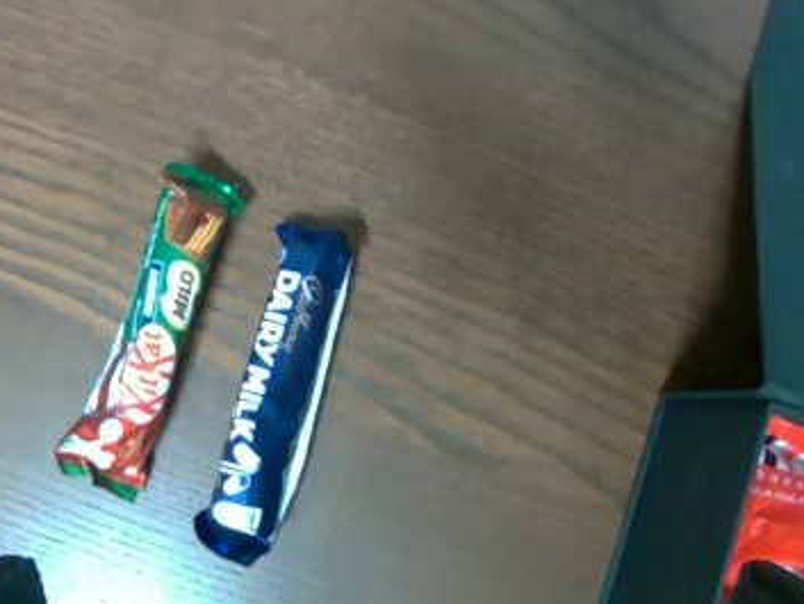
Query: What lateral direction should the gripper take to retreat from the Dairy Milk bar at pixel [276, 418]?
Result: right
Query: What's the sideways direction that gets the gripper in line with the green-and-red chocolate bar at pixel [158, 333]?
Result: left
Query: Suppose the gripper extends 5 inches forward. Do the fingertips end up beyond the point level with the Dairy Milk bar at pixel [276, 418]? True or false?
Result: False.
